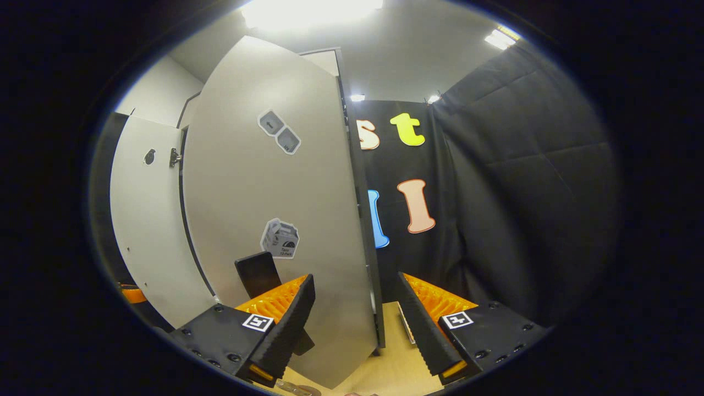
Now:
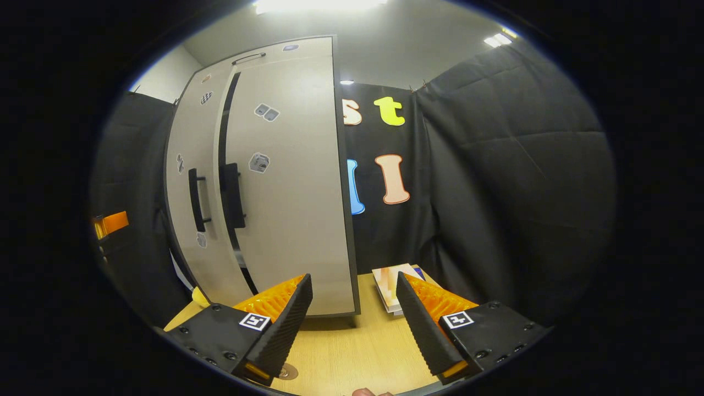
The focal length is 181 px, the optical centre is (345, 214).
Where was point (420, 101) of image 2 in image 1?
[438, 115]
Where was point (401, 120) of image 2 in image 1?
[421, 138]
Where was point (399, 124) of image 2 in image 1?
[418, 144]
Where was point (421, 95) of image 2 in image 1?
[438, 108]
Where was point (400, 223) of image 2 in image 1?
[426, 250]
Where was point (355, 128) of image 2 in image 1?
[373, 153]
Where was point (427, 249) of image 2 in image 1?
[453, 273]
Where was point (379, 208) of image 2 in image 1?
[405, 236]
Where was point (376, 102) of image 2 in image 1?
[392, 120]
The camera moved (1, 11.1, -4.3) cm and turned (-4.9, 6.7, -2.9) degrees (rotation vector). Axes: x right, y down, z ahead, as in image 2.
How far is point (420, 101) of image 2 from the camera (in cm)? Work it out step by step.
Same point in image 1: (438, 115)
Lens distortion: too large to triangulate
Depth by eye ≈ 94.5 cm
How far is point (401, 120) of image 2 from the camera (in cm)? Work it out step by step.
Same point in image 1: (421, 138)
Lens distortion: too large to triangulate
Depth by eye ≈ 101.6 cm
